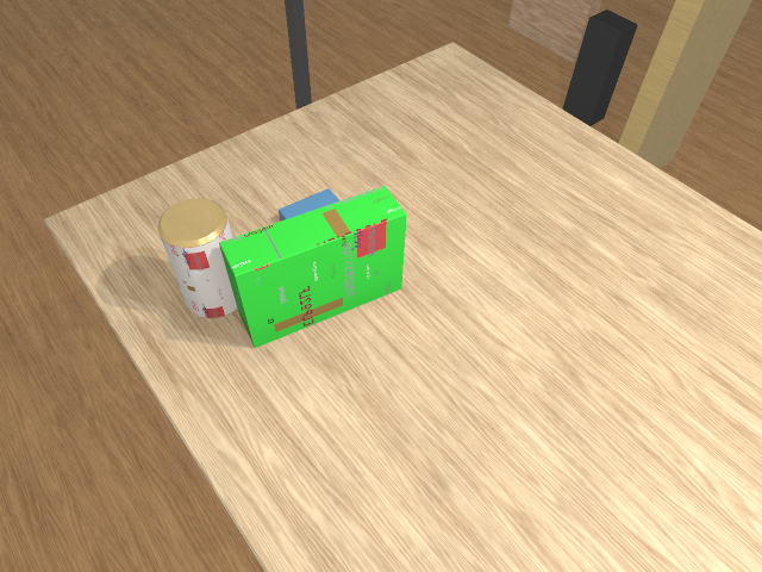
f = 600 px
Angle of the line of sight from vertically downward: 39 degrees
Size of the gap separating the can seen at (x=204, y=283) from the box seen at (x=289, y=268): 0.007 m
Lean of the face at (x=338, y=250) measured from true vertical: 0 degrees
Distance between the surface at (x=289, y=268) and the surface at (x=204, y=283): 0.099 m
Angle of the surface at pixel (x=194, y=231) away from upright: 90 degrees
